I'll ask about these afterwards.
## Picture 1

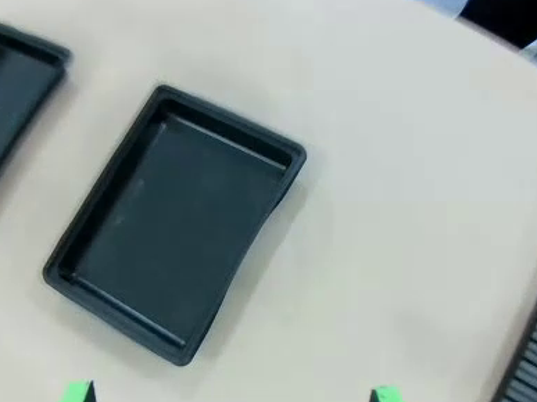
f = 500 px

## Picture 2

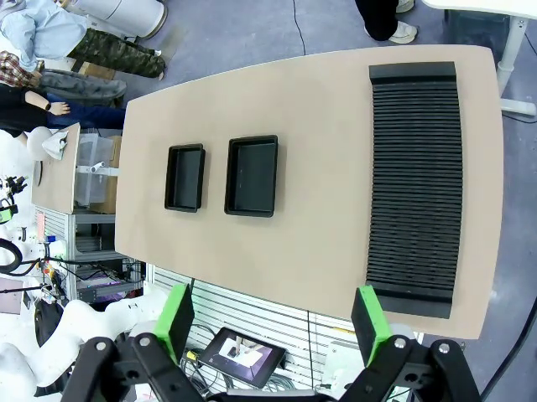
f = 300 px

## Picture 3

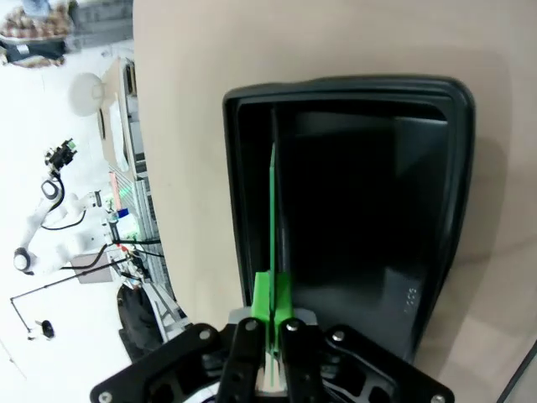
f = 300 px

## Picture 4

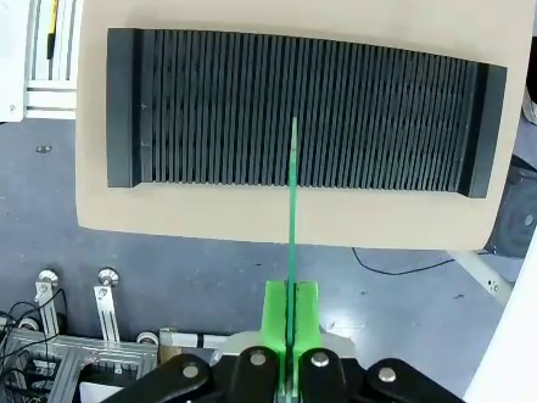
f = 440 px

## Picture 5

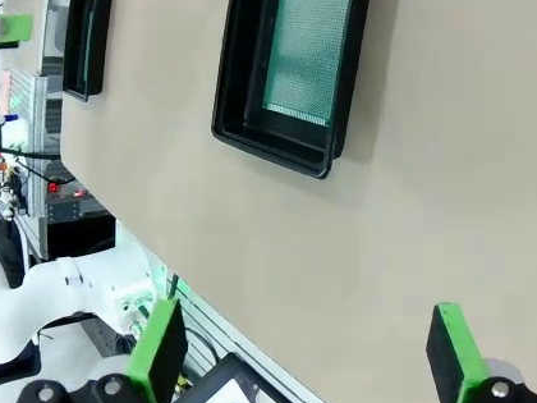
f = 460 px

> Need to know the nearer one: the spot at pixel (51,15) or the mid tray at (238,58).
The mid tray at (238,58).
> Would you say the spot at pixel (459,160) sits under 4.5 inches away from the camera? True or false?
False.
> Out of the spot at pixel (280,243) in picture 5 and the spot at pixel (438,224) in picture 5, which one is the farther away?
The spot at pixel (280,243) in picture 5.
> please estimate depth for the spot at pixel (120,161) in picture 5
25.3 inches.
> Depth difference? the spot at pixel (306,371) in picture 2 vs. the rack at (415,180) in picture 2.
10.7 inches.
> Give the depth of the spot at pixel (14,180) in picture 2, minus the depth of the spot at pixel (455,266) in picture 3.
57.4 inches.
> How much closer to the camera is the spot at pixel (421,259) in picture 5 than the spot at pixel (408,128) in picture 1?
4.4 inches.
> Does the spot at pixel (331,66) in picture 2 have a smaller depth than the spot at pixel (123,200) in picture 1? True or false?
False.
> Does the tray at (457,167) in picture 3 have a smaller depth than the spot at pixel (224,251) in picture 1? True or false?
True.
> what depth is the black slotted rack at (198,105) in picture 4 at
19.0 inches.
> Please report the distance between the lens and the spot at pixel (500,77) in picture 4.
19.2 inches.
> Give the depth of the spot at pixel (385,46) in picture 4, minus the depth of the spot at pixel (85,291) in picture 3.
-73.9 inches.
